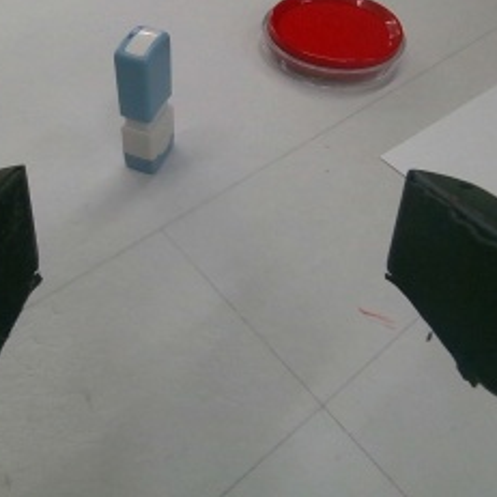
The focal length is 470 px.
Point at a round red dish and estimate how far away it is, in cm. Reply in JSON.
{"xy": [332, 31], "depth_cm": 26.2}
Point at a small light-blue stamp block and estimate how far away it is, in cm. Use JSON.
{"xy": [143, 50], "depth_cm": 17.1}
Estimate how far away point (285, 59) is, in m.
0.251
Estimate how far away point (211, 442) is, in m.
0.147
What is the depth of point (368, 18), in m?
0.270
